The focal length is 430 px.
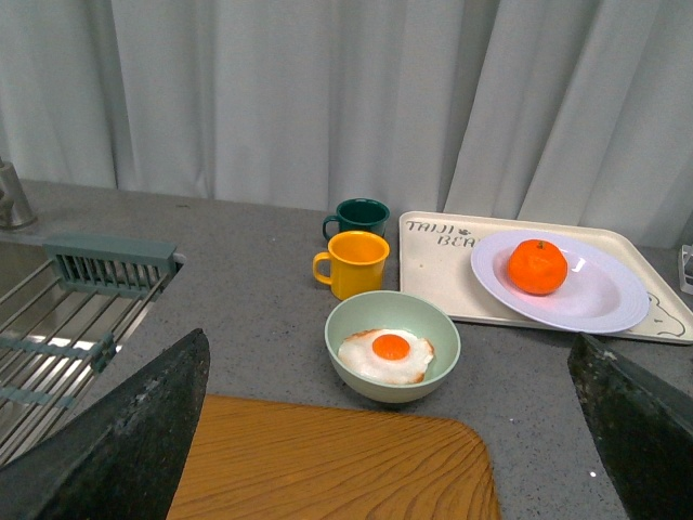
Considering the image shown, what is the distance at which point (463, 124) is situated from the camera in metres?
0.671

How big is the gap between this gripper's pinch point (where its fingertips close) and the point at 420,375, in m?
0.342

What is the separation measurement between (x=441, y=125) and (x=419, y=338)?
354mm

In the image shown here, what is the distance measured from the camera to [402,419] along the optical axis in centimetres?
39.7

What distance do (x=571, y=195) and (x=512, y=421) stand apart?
0.436m

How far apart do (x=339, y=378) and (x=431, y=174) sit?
1.314 ft

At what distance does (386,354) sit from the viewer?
446mm

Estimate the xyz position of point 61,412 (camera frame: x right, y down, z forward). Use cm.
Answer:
(-30.2, 15.5, 45.4)

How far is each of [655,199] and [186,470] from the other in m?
0.758

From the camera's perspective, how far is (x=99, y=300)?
643 mm

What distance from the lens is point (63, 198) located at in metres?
0.765

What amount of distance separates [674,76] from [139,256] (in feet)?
2.576

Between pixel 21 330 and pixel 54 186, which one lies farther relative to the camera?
pixel 54 186

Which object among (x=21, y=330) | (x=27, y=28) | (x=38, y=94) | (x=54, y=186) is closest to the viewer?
(x=21, y=330)

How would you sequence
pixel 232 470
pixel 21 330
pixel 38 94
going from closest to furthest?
pixel 232 470
pixel 21 330
pixel 38 94

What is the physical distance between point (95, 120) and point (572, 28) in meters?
0.753

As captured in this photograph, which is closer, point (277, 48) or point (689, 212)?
point (277, 48)

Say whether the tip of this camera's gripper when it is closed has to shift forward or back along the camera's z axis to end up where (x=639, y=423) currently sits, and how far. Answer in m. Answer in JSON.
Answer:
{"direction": "back", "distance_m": 0.023}

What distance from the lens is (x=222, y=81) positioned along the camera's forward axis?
2.182ft

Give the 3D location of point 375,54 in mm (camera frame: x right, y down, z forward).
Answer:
(43, -305, 620)

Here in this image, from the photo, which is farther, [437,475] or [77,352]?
[77,352]

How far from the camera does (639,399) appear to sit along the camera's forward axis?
78 mm

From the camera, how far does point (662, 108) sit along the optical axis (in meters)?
0.608

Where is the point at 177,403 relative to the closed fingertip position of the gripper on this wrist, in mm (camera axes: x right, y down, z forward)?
(-43, 8, -19)

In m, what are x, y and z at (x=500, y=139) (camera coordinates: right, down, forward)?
(0.238, -0.195, 0.660)

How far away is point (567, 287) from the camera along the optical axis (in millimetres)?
606

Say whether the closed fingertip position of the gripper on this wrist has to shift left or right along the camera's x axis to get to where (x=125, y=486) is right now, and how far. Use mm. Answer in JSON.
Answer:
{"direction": "left", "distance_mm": 45}
